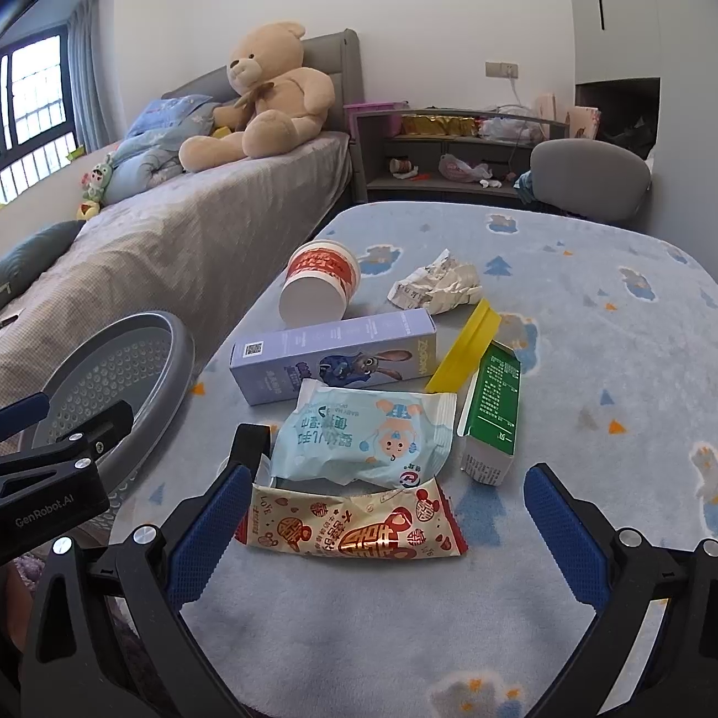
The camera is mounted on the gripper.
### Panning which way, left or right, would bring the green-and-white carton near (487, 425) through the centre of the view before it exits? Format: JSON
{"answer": "right"}

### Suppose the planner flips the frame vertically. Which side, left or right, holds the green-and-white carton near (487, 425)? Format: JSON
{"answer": "right"}

